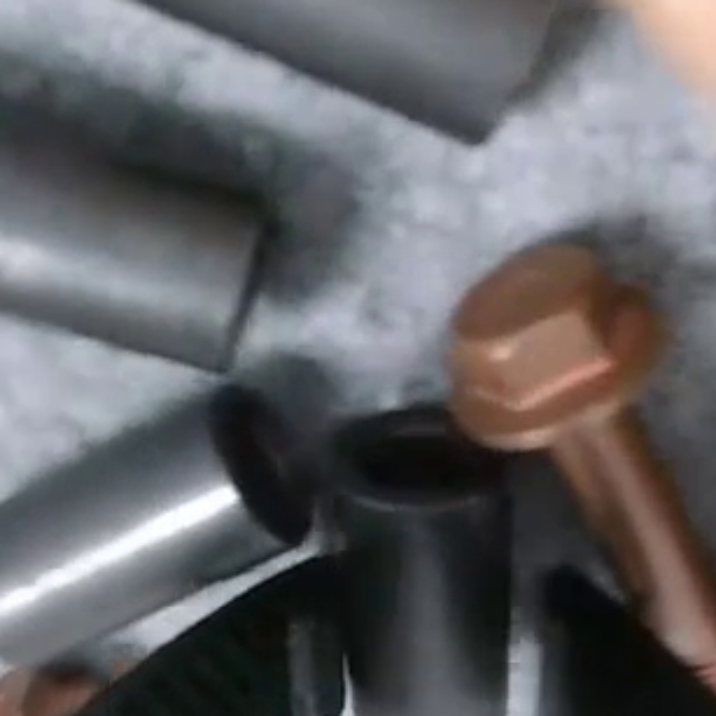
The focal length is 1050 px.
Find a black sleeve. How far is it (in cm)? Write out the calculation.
Pixel: (425, 525)
Edges: (349, 590), (511, 570)
Size in the image = sqrt((511 - 349)^2 + (590 - 570)^2) = 163 px
Actual size ≈ 1.6 cm
Depth = focal length * actual size / size in the image = 1050 * 1.6 / 163 = 10.3 cm
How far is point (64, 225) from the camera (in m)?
0.084
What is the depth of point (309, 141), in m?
0.095
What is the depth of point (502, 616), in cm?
10.7
